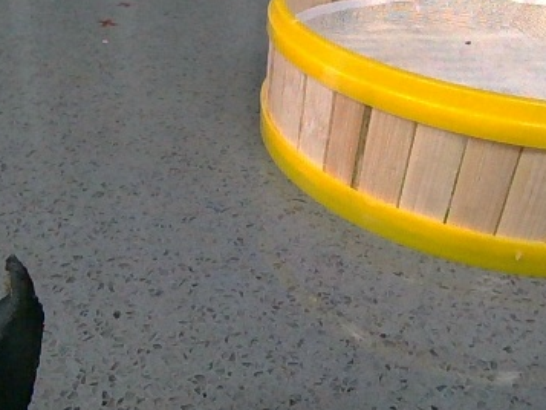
Input: Estimate how far from the lens the spot at pixel <3, 390> is. (in centimetres)
Output: 8.3 cm.
Input: More than 25 cm between the camera and the spot at pixel <159, 55>? (yes/no)
Output: Yes.
Input: what's the real distance the spot at pixel <517, 152> to the spot at pixel <132, 404>
(in centimetres)
Output: 14.6 cm.
Input: Check: the spot at pixel <499, 104> nearer than 40 cm to camera? (yes/no)
Output: Yes.
Input: between the spot at pixel <6, 165> and the spot at pixel <132, 404> which is further from camera
Output: The spot at pixel <6, 165>.
Input: Calculate the distance from the spot at pixel <499, 104> to the spot at pixel <357, 153>. (in centimetres)
Output: 5.6 cm.
Input: How far is the spot at pixel <159, 55> from the spot at pixel <6, 165>? (in centimetres)
Output: 15.6 cm.
